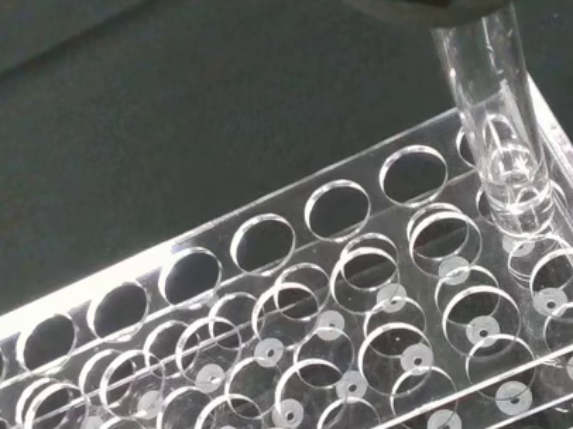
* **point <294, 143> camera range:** 354 millimetres
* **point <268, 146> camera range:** 358 millimetres
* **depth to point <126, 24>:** 424 millimetres
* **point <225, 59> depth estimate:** 391 millimetres
